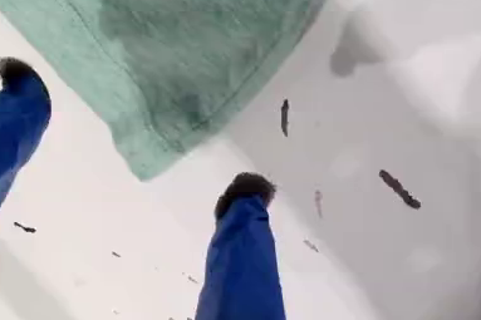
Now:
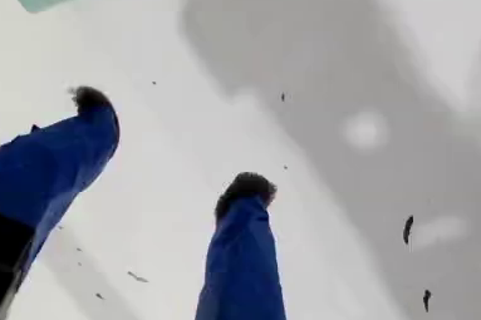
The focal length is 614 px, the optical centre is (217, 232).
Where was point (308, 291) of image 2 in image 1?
[196, 213]
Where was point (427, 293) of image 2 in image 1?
[318, 193]
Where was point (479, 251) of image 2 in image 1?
[363, 130]
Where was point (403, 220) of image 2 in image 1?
[277, 106]
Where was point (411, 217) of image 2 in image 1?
[284, 101]
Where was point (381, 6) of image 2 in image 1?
out of view
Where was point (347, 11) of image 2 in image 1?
out of view
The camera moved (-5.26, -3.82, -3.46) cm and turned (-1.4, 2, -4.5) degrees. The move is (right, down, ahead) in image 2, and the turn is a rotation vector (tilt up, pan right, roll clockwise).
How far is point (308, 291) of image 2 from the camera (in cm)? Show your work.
Same point in image 1: (196, 213)
Lens distortion: small
Without the rotation = (196, 213) rotated by (1.4, -2, 4.5) degrees = (177, 195)
Shift in x = 177 − 308 = -131 px
Pixels from centre = 177 − 217 = -40 px
Depth = (focal length × move right − pixels from centre × move ahead) ÷ shift = (614 × (-5.26) − (-40) × (-3.46)) ÷ (-131) = (-3229.64 − 138.4) ÷ (-131) = -3368.04 ÷ (-131) = 25.7 cm
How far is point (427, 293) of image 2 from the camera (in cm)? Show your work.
Same point in image 1: (318, 193)
Lens distortion: small
Without the rotation = (318, 193) rotated by (1.4, -2, 4.5) degrees = (300, 185)
Shift in x = 300 − 427 = -127 px
Pixels from centre = 300 − 217 = 83 px
Depth = (focal length × move right − pixels from centre × move ahead) ÷ shift = (614 × (-5.26) − 83 × (-3.46)) ÷ (-127) = (-3229.64 − (-287.18)) ÷ (-127) = -2942.46 ÷ (-127) = 23.2 cm
